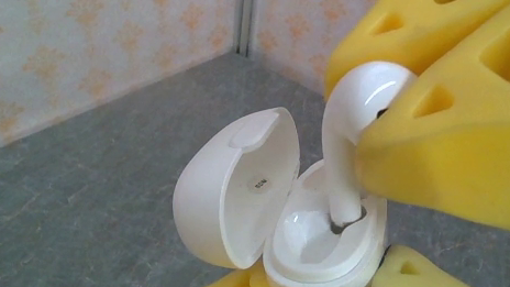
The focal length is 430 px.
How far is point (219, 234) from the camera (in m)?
0.07
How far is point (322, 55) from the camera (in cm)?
89.2
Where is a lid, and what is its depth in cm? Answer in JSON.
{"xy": [232, 188], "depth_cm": 7.7}
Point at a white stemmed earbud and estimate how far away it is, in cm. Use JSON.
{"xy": [369, 86], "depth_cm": 7.0}
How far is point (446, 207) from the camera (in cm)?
7.4
